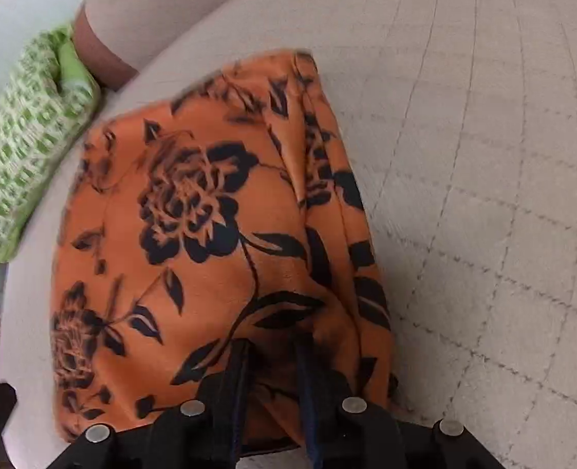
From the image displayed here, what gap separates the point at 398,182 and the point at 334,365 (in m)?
0.10

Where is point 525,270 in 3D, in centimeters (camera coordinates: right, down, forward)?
(10.3, 1.3, 10.9)

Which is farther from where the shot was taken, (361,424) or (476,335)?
(476,335)

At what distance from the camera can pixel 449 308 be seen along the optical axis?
122 mm

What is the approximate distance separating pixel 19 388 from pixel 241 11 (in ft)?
2.24

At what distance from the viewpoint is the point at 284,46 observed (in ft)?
0.87

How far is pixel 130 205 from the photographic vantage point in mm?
178

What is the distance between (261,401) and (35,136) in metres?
0.64

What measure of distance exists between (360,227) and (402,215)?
0.105 feet

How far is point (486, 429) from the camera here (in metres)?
0.09

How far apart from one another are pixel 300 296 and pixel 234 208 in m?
0.05

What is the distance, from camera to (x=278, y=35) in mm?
279

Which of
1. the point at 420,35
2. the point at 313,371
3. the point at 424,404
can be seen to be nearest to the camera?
the point at 313,371

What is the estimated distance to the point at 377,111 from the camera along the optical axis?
181mm

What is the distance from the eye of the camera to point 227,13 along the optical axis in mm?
388

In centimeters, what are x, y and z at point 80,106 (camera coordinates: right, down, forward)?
(-37.7, -24.9, 46.5)

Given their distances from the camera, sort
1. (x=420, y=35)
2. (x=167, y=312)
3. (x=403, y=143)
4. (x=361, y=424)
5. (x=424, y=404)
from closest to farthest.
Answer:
(x=361, y=424), (x=424, y=404), (x=167, y=312), (x=403, y=143), (x=420, y=35)

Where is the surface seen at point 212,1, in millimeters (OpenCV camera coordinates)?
(-124, -418, 442)

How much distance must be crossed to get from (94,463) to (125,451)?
0.01 metres

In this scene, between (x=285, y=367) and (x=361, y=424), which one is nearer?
(x=361, y=424)

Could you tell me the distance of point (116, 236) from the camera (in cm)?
17.4

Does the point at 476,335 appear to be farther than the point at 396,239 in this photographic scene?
No

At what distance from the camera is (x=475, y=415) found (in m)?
0.10
